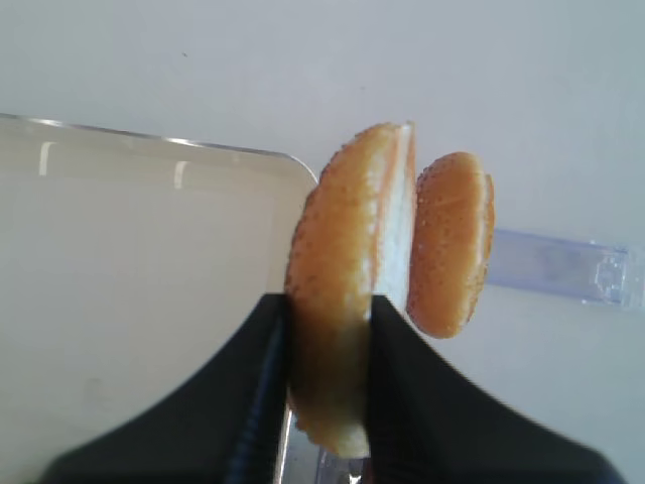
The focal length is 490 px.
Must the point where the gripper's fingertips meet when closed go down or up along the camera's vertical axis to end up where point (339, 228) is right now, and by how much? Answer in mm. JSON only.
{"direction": "up", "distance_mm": 25}

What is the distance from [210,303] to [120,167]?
103 millimetres

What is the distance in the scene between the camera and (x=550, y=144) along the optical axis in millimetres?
298

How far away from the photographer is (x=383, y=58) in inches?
11.98

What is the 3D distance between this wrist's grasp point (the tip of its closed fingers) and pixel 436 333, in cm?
12.6

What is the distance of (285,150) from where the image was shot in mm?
308

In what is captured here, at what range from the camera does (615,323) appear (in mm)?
295

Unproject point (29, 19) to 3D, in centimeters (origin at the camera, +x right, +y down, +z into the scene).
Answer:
(-18.9, -13.2, 31.6)

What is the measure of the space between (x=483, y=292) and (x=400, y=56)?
0.502 feet

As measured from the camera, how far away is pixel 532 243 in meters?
0.30

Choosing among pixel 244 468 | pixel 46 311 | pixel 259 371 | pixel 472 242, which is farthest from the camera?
pixel 46 311

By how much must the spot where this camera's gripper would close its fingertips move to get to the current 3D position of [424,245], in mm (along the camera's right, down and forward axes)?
(45, -17, 98)

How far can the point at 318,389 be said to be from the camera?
11.2 centimetres

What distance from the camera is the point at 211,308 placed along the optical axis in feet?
1.02

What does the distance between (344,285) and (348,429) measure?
0.110ft

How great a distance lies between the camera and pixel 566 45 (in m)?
0.30

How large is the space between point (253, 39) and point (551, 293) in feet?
0.79

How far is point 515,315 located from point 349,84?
0.570ft

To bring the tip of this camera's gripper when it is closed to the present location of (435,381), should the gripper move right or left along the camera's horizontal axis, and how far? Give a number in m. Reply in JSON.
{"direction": "right", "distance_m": 0.018}

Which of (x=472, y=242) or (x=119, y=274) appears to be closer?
(x=472, y=242)

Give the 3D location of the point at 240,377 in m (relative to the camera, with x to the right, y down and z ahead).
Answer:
(-0.014, 0.025, 0.081)

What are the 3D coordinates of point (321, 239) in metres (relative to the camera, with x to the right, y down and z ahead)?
(-0.001, 0.003, 0.114)

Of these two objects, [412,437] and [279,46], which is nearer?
[412,437]

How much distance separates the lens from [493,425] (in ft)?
0.22

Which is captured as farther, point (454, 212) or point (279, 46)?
point (279, 46)

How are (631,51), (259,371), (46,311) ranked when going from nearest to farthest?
1. (259,371)
2. (631,51)
3. (46,311)

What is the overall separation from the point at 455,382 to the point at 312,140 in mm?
243
